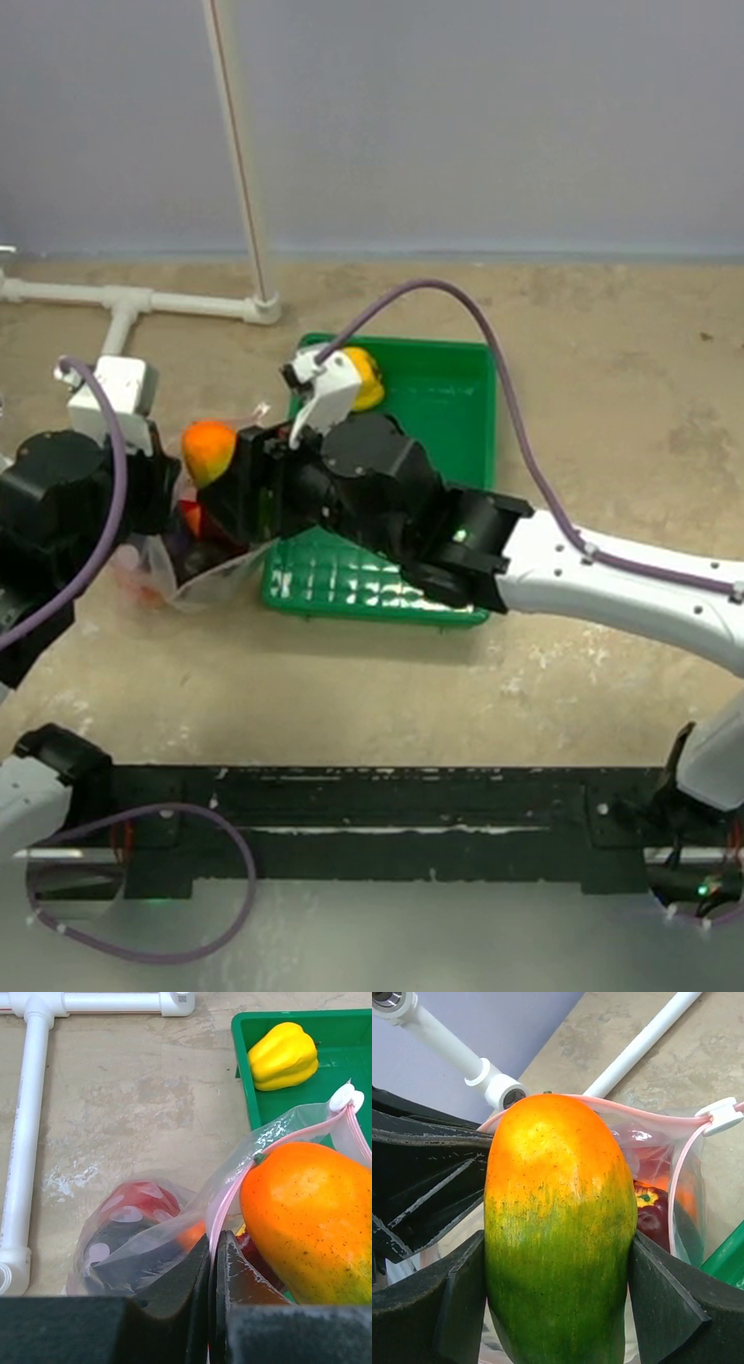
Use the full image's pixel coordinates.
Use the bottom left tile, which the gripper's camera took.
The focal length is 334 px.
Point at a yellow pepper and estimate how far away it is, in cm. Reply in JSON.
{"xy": [283, 1056], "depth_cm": 40.3}
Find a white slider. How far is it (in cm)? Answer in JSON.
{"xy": [346, 1096], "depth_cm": 15.8}
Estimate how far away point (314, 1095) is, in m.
0.462
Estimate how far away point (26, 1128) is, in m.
0.378
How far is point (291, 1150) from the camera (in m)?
0.136
